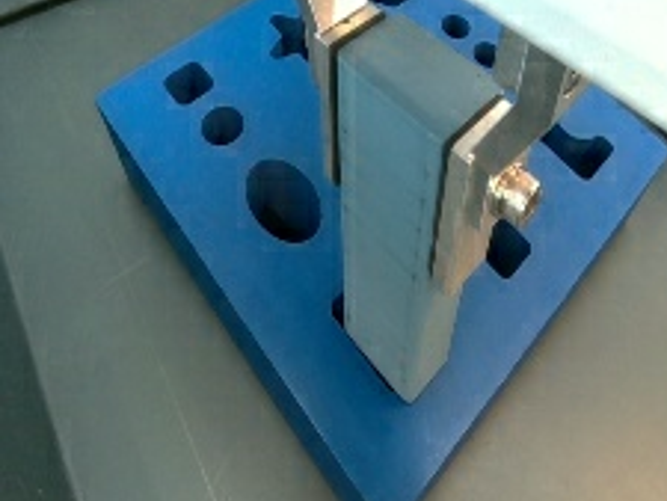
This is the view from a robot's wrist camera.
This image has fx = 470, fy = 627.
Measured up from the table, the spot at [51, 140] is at 0 in.
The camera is 9 in above the table.
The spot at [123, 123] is 2 in above the table.
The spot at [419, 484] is 2 in above the table.
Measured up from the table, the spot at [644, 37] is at 7 in.
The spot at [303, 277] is 2 in above the table.
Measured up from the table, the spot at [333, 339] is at 2 in.
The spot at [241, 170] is 2 in above the table.
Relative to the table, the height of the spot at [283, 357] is 2 in.
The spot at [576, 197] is 2 in above the table.
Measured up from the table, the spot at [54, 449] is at 0 in.
